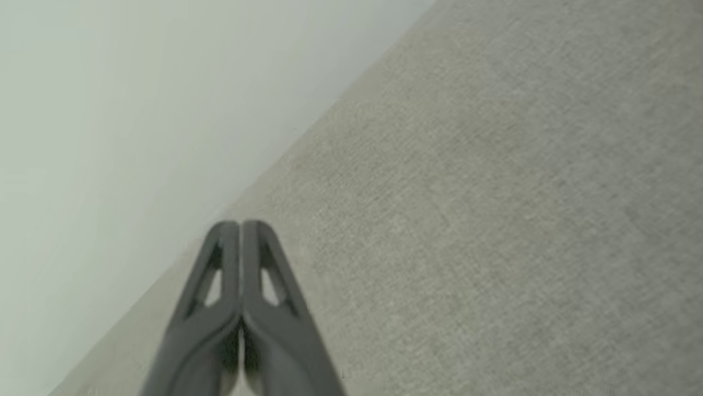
- The point at (129, 166) or the point at (390, 271): which one is farther away from the camera?
- the point at (129, 166)
- Do you think the point at (161, 167) or the point at (339, 221) is closer to the camera?
- the point at (339, 221)
- In this picture, how far from the camera is the point at (370, 172)?
- 33.6 cm
- Is the point at (152, 73) more than 30 cm from where the picture was taken?
- yep
- What's the distance to the point at (211, 11) from the camera position?
- 58.4 cm
- distance from the point at (152, 73) to the point at (211, 11)?
- 10.2 cm
